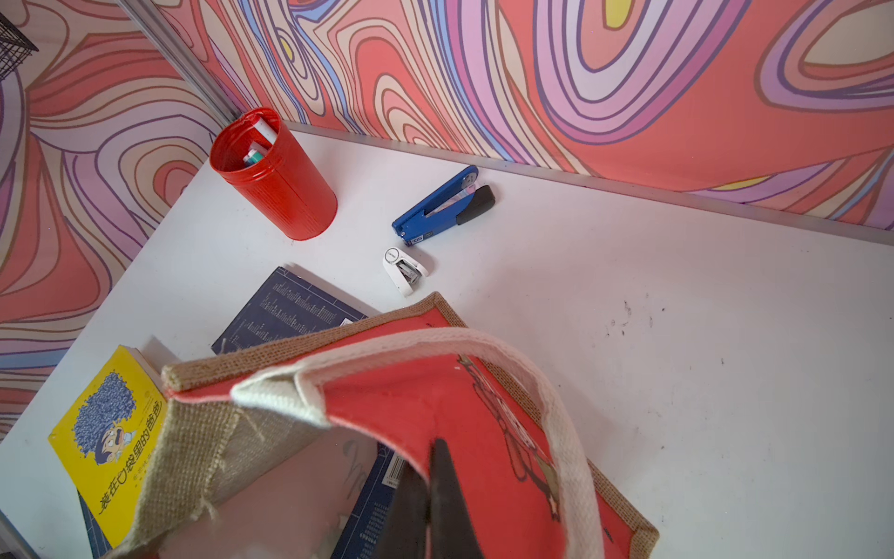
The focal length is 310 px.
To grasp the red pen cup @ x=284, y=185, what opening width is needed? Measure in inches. 3.9in
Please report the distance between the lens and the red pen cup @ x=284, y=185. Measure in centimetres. 43.2cm
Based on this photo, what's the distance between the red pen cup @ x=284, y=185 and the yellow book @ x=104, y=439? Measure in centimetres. 39.8cm
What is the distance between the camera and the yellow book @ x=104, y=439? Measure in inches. 16.4in
